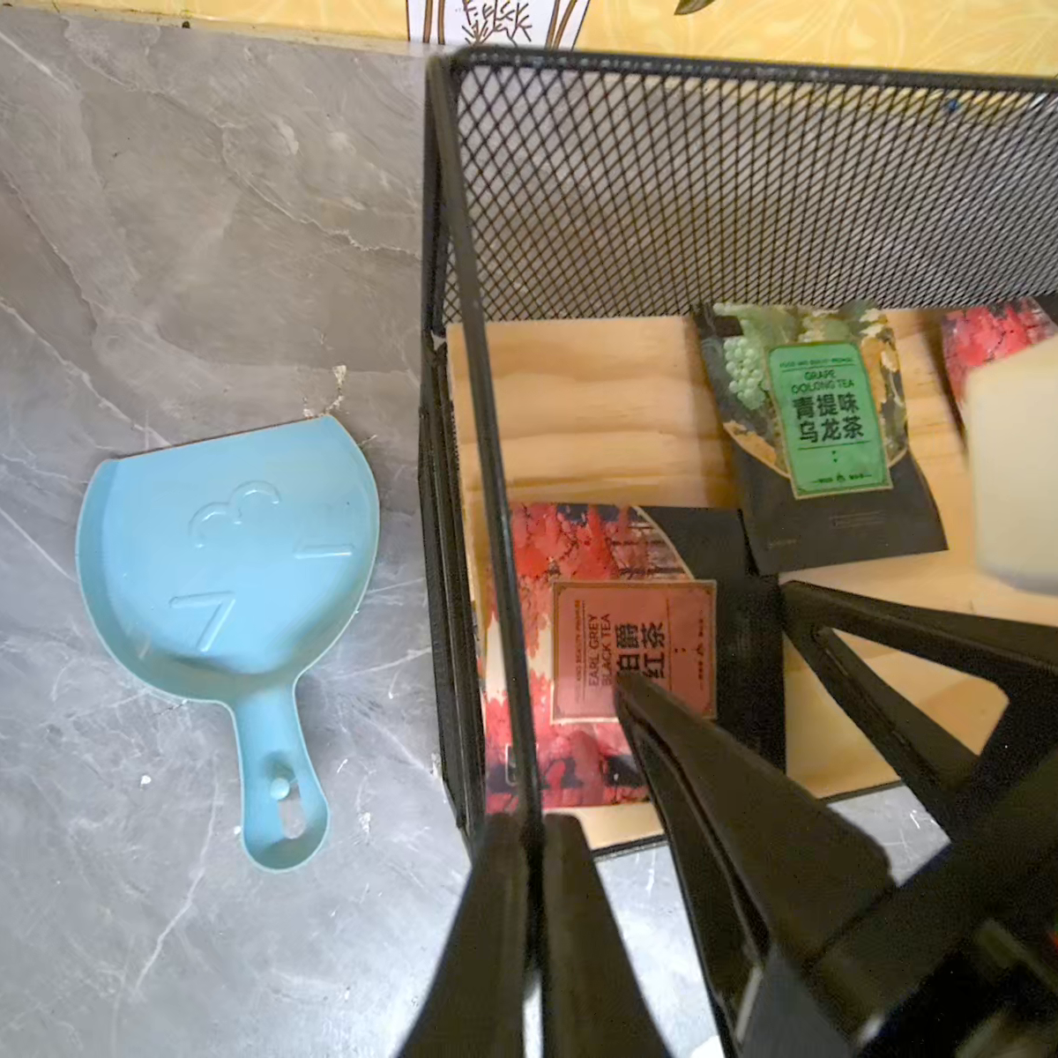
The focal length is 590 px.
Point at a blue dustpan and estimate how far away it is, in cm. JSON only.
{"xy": [227, 534], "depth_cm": 31.4}
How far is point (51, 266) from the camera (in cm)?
32.7
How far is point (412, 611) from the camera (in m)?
0.32
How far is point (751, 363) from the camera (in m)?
0.19
